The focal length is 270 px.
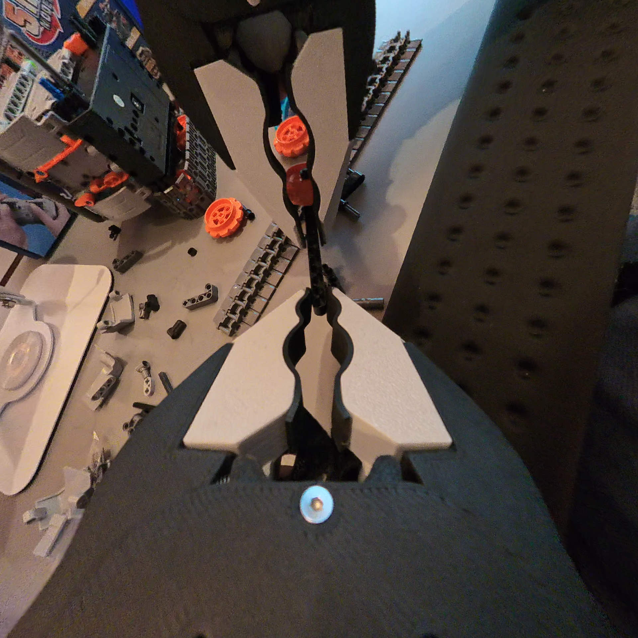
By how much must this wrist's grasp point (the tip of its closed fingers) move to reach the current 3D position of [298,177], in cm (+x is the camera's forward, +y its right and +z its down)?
(2.7, -1.4, -7.9)

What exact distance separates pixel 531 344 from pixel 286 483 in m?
0.133

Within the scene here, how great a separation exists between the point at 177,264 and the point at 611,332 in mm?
322

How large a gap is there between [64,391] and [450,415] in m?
0.333

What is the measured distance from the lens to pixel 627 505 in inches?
5.35

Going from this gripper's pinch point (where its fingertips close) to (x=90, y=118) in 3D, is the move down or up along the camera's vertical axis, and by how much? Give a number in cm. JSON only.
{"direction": "up", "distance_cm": 11.8}

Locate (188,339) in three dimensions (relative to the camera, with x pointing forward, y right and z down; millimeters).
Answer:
(227, -110, 17)

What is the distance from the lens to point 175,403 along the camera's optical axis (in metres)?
0.073

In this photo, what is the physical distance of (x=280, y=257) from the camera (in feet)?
0.712

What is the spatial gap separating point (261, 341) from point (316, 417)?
96 mm

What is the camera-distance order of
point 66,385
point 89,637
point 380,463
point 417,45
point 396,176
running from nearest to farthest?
point 89,637
point 380,463
point 396,176
point 417,45
point 66,385

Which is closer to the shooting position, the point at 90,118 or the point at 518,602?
the point at 518,602

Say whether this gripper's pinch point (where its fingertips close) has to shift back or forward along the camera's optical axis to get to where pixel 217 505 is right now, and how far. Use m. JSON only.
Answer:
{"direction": "back", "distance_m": 0.103}

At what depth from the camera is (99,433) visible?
0.229 meters

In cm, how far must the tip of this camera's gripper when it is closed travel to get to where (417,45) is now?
25.2

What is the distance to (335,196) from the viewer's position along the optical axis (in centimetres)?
15.9

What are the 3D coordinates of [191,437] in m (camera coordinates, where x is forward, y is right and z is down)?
(0.065, -0.031, 0.029)

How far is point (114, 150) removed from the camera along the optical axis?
0.656 ft

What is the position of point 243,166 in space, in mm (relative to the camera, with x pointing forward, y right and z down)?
(140, -40, -80)

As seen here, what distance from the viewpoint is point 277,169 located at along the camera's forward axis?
5.64 inches

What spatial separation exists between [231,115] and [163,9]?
37mm

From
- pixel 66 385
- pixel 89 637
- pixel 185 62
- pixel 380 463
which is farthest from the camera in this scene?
pixel 66 385

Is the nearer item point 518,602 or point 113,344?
point 518,602

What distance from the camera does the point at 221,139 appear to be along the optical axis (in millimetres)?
132

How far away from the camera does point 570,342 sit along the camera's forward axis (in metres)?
0.124

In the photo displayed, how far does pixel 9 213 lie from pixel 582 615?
1.637ft

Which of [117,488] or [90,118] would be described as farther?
[90,118]
